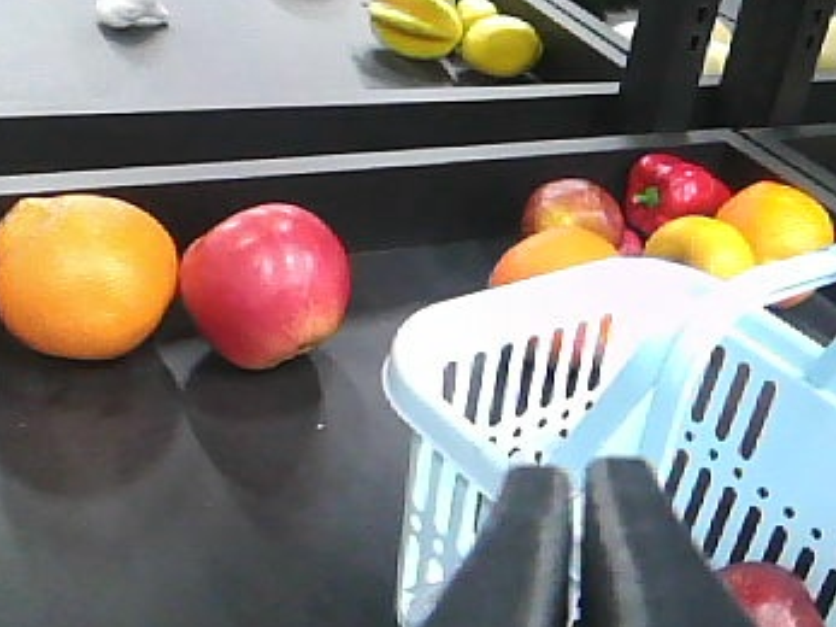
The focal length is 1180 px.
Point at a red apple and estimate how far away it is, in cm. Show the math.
Location: (266, 276)
Edge pixels: (195, 320), (342, 247)
Apparent size = √((342 - 195)² + (320 - 247)²) = 164 px
Real size ≈ 9.2 cm
Distance = focal length × real size / apparent size = 1180 × 9.2 / 164 = 66.2 cm
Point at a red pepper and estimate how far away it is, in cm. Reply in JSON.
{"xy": [668, 186], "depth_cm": 94.4}
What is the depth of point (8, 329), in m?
0.658
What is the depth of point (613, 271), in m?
0.587
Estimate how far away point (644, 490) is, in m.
0.106
